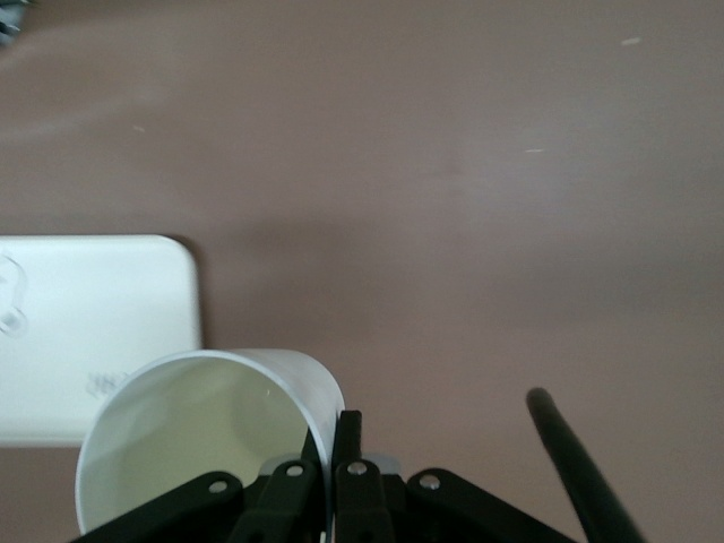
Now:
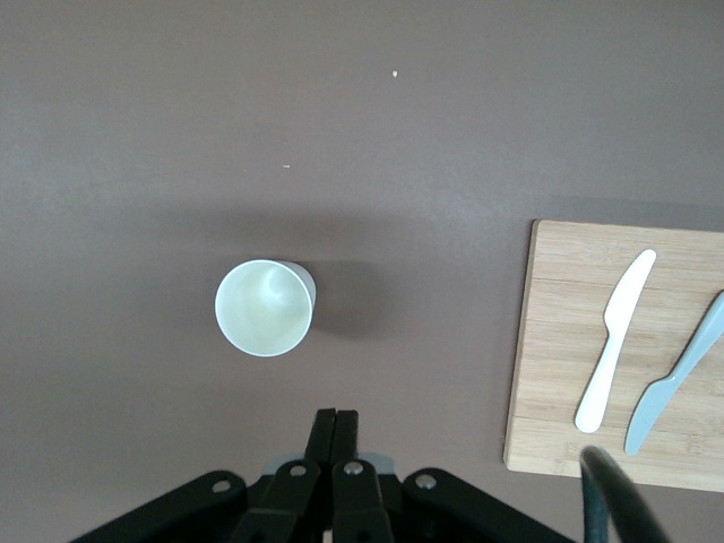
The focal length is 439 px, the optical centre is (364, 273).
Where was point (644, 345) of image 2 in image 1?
out of view
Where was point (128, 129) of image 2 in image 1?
[377, 145]
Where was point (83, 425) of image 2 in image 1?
[365, 441]
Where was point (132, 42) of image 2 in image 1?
[371, 60]
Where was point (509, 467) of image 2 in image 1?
out of view
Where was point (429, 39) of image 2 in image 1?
out of view
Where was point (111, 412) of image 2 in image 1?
[392, 422]
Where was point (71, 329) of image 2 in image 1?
[343, 350]
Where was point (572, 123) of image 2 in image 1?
out of view
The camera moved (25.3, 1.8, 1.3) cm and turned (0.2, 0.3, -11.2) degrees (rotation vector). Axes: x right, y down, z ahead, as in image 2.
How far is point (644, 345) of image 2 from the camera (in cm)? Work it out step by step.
Match in image 1: out of view, so can't triangulate
Depth: about 38.6 cm
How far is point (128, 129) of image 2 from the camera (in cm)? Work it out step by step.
Match in image 1: (377, 145)
Lens distortion: small
With the camera's turn undone = (377, 145) rotated by (-0.2, -0.3, 11.2) degrees = (399, 151)
Parallax in x = 399 - 128 = 271 px
Pixels from centre = 399 - 364 = 35 px
Depth = (focal length * move right - pixels from centre * move ahead) / parallax = (439 * 25.3 - 35 * 1.3) / 271 = (11106.7 - 45.5) / 271 = 11061.2 / 271 = 40.8 cm
